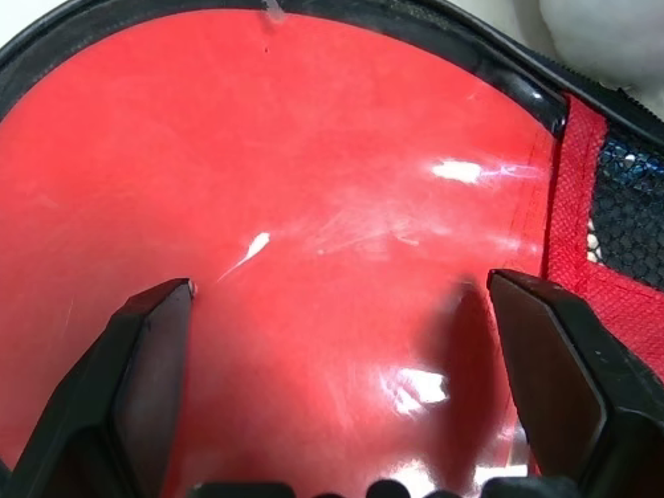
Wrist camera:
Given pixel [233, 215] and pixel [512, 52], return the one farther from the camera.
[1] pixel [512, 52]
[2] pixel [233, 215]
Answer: 1
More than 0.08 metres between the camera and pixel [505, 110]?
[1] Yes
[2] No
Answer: 1
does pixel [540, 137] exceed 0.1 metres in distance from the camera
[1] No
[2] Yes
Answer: 2
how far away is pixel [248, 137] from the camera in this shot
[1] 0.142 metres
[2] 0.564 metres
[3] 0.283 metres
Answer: 1
